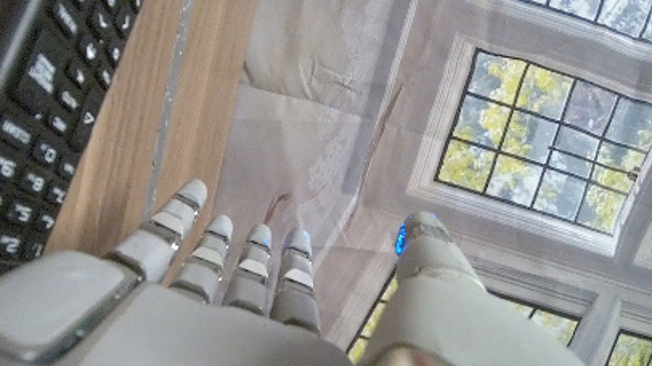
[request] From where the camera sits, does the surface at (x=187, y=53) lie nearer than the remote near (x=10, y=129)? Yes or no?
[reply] No.
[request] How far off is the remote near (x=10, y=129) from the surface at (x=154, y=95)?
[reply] 0.137 m.
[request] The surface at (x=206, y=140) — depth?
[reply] 0.364 m.
